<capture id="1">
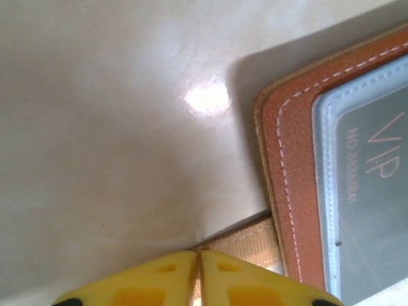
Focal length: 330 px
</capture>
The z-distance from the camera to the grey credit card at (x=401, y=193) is 9.2 centimetres.
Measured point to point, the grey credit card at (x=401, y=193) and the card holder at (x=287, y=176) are 3.8 centimetres apart.
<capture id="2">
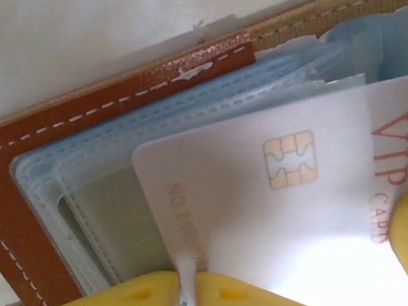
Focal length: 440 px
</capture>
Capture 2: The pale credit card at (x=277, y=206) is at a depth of 8.4 centimetres.
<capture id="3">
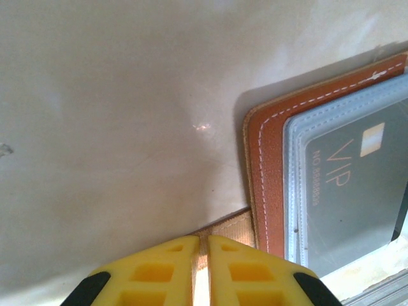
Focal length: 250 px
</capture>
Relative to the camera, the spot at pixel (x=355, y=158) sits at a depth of 8.6 centimetres.
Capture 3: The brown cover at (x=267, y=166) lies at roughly 7.7 centimetres from the camera.
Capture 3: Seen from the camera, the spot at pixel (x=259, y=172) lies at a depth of 7.8 centimetres.
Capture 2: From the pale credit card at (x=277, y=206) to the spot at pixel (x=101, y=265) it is 3.5 centimetres.
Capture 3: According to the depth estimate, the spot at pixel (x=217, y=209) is 8.7 centimetres from the camera.
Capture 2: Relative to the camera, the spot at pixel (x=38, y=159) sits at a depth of 7.0 centimetres.
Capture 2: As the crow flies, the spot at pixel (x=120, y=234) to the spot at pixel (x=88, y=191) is 1.1 centimetres.
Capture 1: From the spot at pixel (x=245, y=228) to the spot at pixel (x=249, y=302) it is 2.3 centimetres.
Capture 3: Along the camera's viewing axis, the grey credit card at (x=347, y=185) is 9.1 centimetres out.
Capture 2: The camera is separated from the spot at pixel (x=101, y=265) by 8.4 centimetres.
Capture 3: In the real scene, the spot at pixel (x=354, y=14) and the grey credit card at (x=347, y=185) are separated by 5.6 centimetres, point to point.
